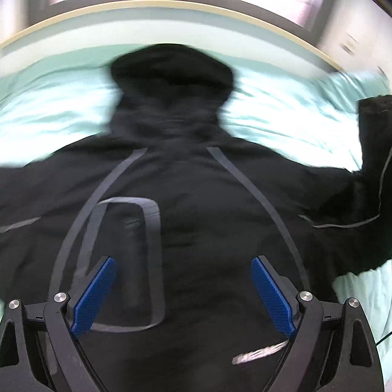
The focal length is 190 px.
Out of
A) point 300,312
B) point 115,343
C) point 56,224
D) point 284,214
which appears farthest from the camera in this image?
point 284,214

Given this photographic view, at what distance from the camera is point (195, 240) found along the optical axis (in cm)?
22.1

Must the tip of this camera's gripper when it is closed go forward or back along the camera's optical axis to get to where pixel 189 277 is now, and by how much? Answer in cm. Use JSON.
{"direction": "forward", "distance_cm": 7.1}

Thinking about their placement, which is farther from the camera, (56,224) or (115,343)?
(56,224)

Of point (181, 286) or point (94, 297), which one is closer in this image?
point (94, 297)

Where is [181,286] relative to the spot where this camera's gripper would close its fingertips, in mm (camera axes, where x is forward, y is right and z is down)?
(65, -8, 63)

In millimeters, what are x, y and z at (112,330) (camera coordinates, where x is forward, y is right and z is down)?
(152, -92, 151)

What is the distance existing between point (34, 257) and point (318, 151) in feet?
2.065

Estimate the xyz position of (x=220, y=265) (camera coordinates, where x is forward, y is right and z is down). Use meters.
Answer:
(0.211, 0.030, 0.083)

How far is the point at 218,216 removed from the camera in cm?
24.3

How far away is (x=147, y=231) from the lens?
0.216m

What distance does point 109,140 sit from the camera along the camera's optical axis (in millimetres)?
253

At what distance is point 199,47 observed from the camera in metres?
0.453

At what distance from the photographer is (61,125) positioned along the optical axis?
0.922ft

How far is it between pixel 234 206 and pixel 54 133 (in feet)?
1.170

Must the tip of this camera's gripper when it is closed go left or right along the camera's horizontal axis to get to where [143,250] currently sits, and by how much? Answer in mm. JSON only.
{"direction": "left", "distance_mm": 54}

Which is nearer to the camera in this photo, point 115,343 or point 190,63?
point 115,343

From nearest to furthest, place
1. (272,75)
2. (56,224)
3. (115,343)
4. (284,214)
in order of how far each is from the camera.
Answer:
1. (115,343)
2. (56,224)
3. (284,214)
4. (272,75)

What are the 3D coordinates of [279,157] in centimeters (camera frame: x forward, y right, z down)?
(33.5, 16.4, -7.7)

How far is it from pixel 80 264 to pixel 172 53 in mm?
394

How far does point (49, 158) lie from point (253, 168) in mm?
335

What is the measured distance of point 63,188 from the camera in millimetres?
204

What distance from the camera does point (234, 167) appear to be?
0.294 meters

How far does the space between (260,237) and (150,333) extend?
0.608ft

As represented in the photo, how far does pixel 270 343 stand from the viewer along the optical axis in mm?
166

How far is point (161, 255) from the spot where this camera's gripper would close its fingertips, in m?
0.088
